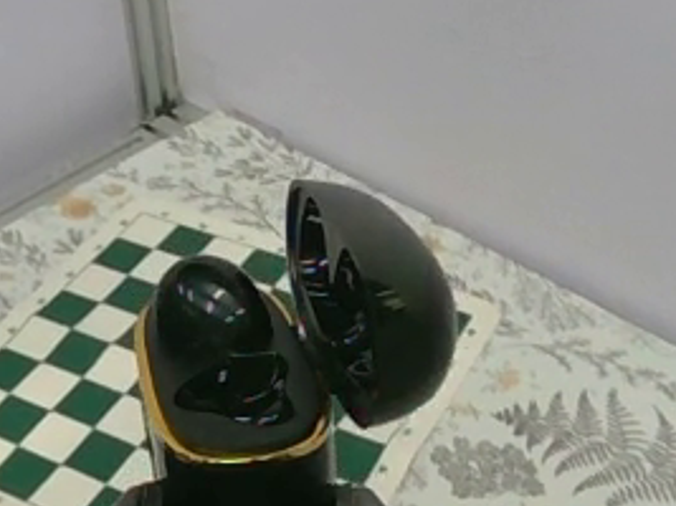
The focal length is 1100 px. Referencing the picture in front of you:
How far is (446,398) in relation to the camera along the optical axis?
2.499 ft

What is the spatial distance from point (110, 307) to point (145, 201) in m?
0.138

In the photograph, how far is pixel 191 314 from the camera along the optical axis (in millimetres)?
148

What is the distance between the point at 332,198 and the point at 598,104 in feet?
2.125

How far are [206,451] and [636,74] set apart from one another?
2.127 feet

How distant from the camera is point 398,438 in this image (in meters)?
0.730

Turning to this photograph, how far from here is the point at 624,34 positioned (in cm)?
72.4

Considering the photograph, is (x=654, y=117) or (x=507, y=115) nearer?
(x=654, y=117)

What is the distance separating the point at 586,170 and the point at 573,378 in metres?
0.146

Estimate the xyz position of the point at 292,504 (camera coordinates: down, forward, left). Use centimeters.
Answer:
(3.1, 13.3, 0.6)

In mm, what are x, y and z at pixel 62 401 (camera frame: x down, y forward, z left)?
(105, 758, 196)

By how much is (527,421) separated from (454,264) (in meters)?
0.172

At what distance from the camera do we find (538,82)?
30.96 inches

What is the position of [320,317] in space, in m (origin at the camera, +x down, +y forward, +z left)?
(0.008, 0.139, 0.003)

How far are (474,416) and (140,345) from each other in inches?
24.40

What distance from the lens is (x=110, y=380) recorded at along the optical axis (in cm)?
77.3

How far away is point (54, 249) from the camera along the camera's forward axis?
2.936ft

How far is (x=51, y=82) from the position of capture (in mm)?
1013

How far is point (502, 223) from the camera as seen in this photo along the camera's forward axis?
0.874 m

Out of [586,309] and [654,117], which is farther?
[586,309]
